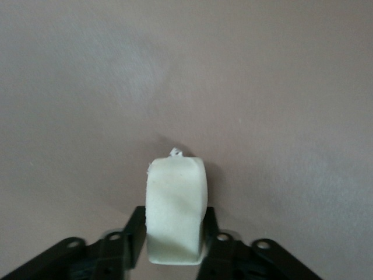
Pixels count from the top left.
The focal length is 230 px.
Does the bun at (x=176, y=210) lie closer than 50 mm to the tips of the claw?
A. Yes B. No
A.
